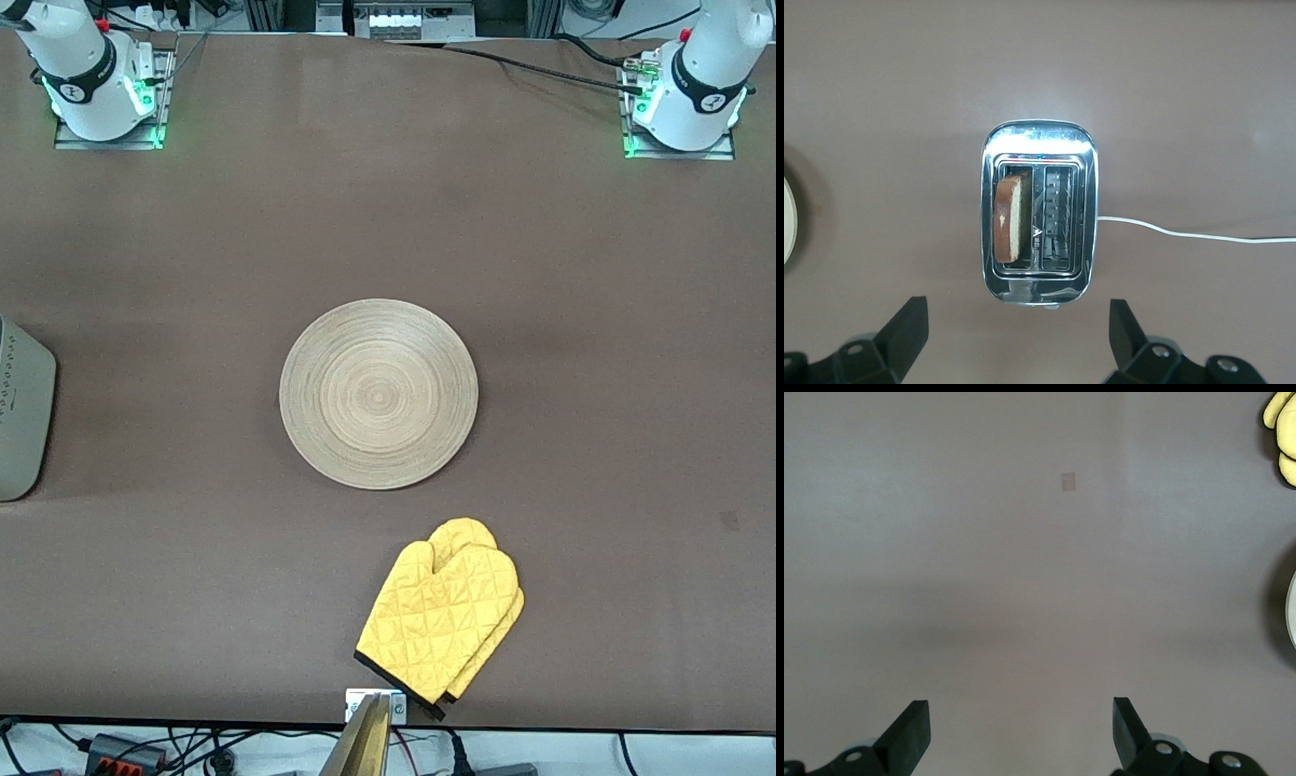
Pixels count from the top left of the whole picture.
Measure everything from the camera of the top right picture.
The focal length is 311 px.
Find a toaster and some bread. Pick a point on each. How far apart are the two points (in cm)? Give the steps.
Toaster: at (1041, 144), depth: about 39.2 cm
Bread: at (1010, 217), depth: about 35.7 cm
Difference in the image plane: about 9.7 cm
Depth difference = 39.2 - 35.7 = 3.5 cm
Distance = sqrt(difference in the image plane^2 + depth difference^2) = sqrt(9.7^2 + 3.5^2) = 10.3 cm
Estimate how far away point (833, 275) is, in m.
0.607
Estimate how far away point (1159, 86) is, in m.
0.554
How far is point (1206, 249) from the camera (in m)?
0.596
